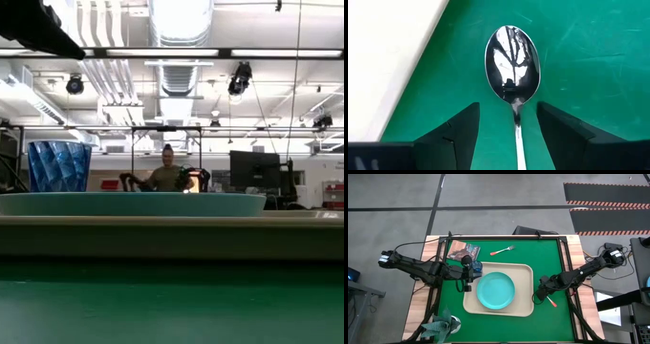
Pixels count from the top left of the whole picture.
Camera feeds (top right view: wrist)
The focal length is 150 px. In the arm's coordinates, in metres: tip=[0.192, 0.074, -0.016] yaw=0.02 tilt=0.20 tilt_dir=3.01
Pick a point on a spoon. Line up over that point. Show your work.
Spoon: at (513, 64)
Where the gripper would land: (513, 108)
Gap right in the image ≈ -0.002 m
Gap up in the image ≈ 0.032 m
Image right, in the arm's axes = (cos(yaw), sin(yaw)) = (cos(0.02), sin(0.02)) = (1.000, 0.020)
Image up, in the arm's axes = (-sin(yaw), cos(yaw)) = (-0.020, 1.000)
Move = gap right · image right + gap up · image up = -0.002 · (1.000, 0.020) + 0.032 · (-0.020, 1.000) = (-0.003, 0.032) m
New position = tip + move = (0.192, 0.074) + (-0.003, 0.032) = (0.189, 0.106) m
Distance to move = √((-0.003)² + 0.032²) = 0.032 m
Lined up before moving (within 0.02 m)? 0.032 ≥ 0.02, so no
